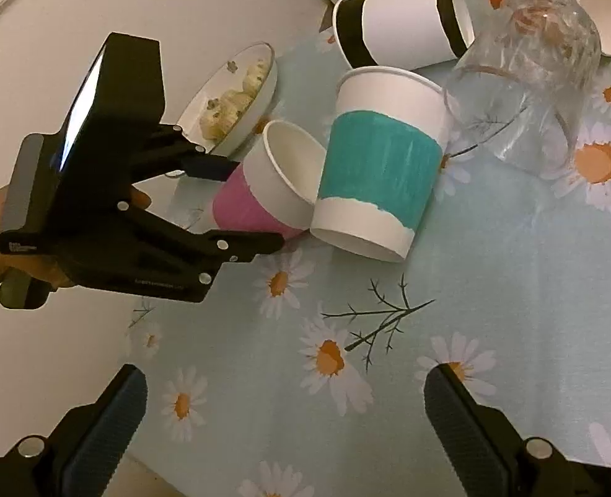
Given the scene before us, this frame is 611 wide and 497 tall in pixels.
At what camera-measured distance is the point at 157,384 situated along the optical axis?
1.064ft

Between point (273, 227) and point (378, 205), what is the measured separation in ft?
0.273

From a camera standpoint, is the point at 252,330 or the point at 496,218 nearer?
the point at 496,218

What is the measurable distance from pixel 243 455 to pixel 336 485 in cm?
7.7

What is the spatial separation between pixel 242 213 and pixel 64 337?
54.7 cm

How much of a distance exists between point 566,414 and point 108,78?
0.234 meters

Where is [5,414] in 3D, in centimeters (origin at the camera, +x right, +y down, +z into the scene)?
(-52.0, 28.3, 46.0)

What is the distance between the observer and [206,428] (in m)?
0.256

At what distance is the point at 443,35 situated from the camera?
21.7cm

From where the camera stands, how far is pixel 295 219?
23.3 centimetres

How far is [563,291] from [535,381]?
0.042 metres

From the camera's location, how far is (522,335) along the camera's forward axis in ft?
0.489

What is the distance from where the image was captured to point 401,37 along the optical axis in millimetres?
232

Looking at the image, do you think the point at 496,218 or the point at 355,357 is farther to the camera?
the point at 355,357

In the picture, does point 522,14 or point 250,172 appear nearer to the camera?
point 522,14

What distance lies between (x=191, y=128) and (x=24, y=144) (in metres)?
0.342

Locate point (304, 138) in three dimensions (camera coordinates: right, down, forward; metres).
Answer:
(0.000, -0.080, 0.269)

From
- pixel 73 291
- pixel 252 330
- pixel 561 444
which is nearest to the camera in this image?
pixel 561 444

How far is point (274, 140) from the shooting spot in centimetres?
24.9

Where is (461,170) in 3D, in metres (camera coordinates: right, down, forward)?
(0.093, -0.046, 0.210)

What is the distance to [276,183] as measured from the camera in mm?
220

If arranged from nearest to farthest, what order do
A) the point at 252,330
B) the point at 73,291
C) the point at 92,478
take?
the point at 92,478 → the point at 252,330 → the point at 73,291

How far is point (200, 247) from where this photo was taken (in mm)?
206
